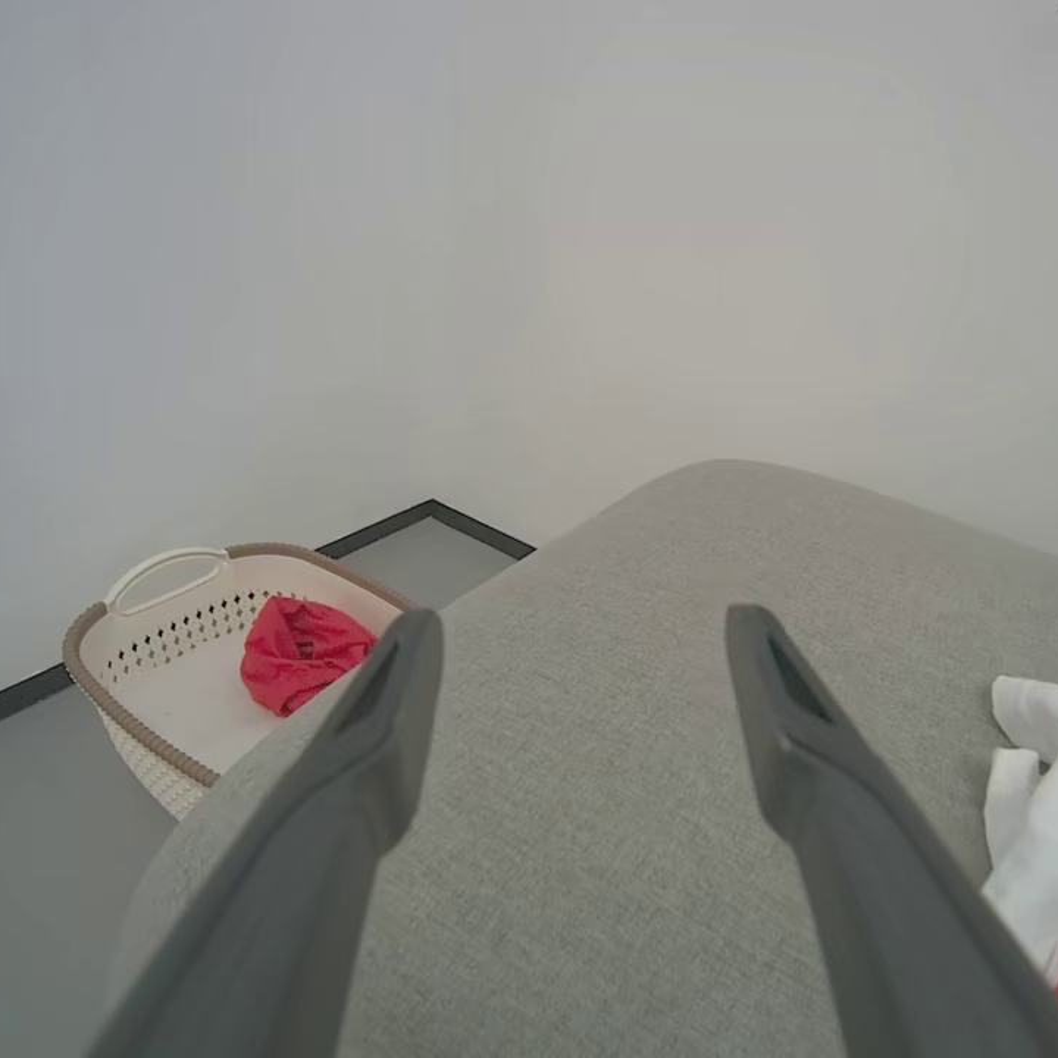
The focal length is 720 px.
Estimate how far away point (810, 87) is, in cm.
63.9
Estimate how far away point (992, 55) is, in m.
0.560
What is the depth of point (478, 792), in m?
0.269
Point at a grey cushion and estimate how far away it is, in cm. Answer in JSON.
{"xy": [587, 927], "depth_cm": 23.0}
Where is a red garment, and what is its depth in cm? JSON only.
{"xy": [306, 644], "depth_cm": 68.8}
